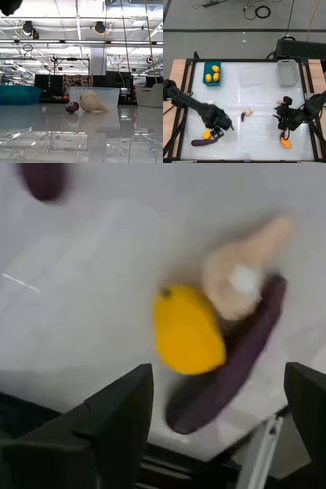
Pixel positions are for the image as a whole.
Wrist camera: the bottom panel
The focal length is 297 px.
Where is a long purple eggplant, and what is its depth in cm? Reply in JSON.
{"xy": [229, 363], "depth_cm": 21.9}
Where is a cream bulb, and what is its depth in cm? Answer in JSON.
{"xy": [240, 275], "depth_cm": 17.0}
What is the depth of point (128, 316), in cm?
22.7
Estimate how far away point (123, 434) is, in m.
0.075
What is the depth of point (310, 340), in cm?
24.9
